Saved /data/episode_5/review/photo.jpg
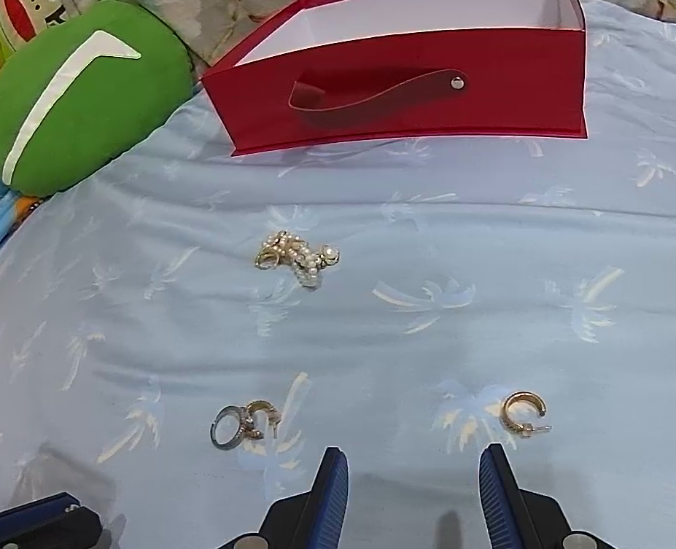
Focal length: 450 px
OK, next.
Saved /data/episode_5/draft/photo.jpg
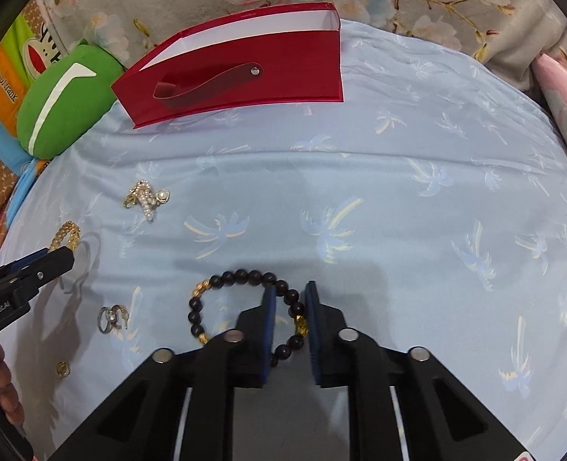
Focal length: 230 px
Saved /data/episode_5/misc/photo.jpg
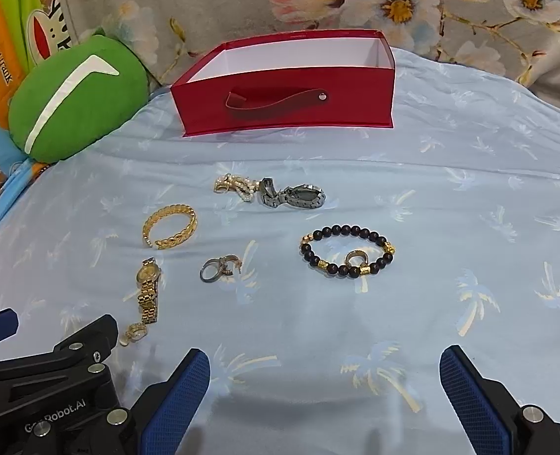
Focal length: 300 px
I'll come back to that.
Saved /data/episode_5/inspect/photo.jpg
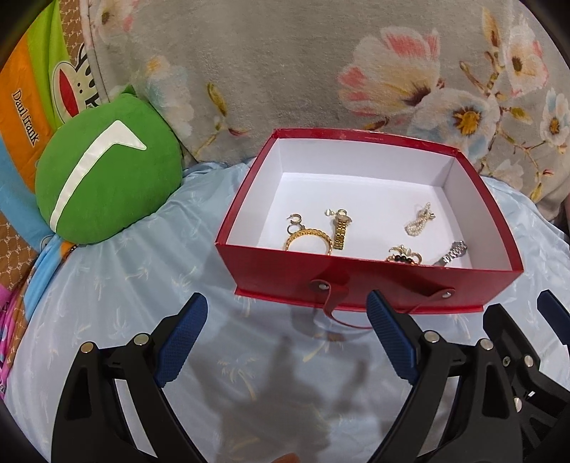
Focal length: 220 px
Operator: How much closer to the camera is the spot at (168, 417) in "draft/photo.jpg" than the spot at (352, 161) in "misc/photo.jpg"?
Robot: 290 millimetres
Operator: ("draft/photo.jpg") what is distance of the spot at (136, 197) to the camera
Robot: about 190 millimetres
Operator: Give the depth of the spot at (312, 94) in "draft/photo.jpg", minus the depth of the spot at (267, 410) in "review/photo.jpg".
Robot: 47 millimetres
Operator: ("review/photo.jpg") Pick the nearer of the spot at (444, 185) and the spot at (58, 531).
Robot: the spot at (58, 531)
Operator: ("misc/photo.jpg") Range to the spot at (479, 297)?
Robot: about 188 millimetres
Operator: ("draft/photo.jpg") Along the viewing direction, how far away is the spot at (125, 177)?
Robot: about 217 millimetres
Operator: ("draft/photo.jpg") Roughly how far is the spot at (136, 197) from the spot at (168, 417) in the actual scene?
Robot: about 198 millimetres
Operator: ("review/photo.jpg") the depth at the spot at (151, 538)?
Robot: about 164 millimetres
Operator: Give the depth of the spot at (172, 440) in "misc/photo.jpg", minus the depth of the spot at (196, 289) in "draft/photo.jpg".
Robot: -62 millimetres
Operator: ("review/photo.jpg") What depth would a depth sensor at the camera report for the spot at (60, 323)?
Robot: about 316 millimetres
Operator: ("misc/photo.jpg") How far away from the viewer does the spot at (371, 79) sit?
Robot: about 357 millimetres
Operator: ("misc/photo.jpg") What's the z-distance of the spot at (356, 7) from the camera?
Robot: about 507 millimetres
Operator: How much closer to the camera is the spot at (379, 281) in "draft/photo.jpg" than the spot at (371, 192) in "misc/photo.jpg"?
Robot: 169 millimetres
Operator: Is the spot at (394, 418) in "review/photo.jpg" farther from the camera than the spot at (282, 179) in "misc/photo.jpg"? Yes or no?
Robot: no
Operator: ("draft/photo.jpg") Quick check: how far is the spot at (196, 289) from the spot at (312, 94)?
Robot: about 243 millimetres
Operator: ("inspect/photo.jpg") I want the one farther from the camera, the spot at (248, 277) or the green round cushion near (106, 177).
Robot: the green round cushion near (106, 177)
